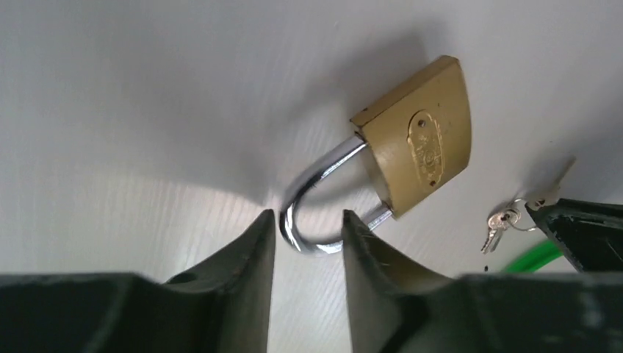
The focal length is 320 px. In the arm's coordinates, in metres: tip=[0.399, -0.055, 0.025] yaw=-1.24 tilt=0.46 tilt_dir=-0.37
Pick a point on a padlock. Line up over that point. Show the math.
Padlock: at (411, 137)
Spot straight below the gripper: (302, 200)
Error right in the picture ~ 0.046 m
Error up in the picture ~ 0.036 m
Picture right, in the arm's axes = (cos(yaw), sin(yaw)) = (cos(-1.24), sin(-1.24)) = (0.325, -0.946)
Picture up, in the arm's axes = (-sin(yaw), cos(yaw)) = (0.946, 0.325)
Move = error right * picture right + error up * picture up = 0.046 * (0.325, -0.946) + 0.036 * (0.946, 0.325) = (0.049, -0.032) m
New position = tip + move = (0.399, -0.055) + (0.049, -0.032) = (0.448, -0.087) m
Distance to move = sqrt(0.049**2 + (-0.032)**2) = 0.059 m
Lined up to begin with (within 0.02 m)? 0.059 >= 0.02, so no
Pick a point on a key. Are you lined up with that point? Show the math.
Key: at (505, 217)
Spot straight below the gripper: (302, 200)
Error right in the picture ~ 0.149 m
Error up in the picture ~ -0.046 m
Picture right, in the arm's axes = (cos(yaw), sin(yaw)) = (cos(-1.24), sin(-1.24)) = (0.325, -0.946)
Picture up, in the arm's axes = (-sin(yaw), cos(yaw)) = (0.946, 0.325)
Move = error right * picture right + error up * picture up = 0.149 * (0.325, -0.946) + (-0.046) * (0.946, 0.325) = (0.005, -0.156) m
New position = tip + move = (0.399, -0.055) + (0.005, -0.156) = (0.404, -0.211) m
Distance to move = sqrt(0.005**2 + (-0.156)**2) = 0.156 m
Lined up (within 0.02 m)? 0.156 >= 0.02, so no
